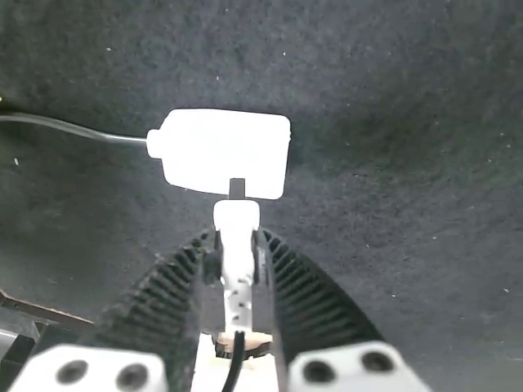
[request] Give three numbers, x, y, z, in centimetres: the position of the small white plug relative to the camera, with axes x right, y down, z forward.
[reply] (-0.7, 1.6, 12.9)
